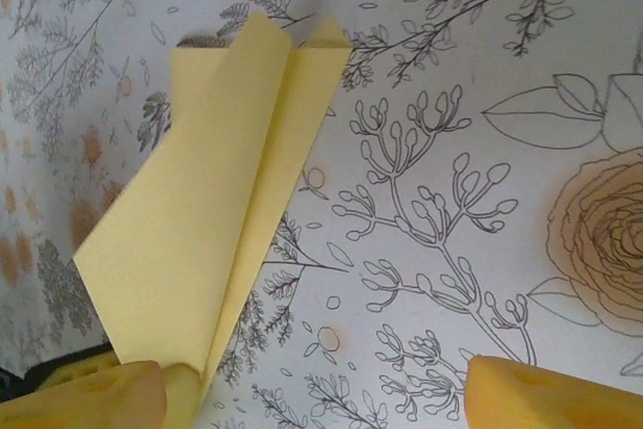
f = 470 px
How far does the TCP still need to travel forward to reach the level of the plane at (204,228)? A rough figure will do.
Around 69 mm.
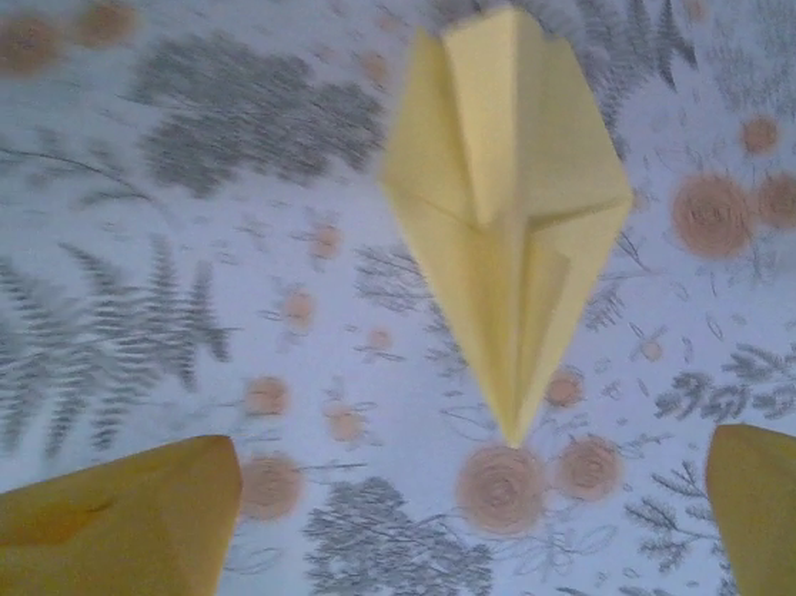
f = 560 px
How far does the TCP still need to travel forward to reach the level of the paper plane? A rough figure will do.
Around 161 mm.
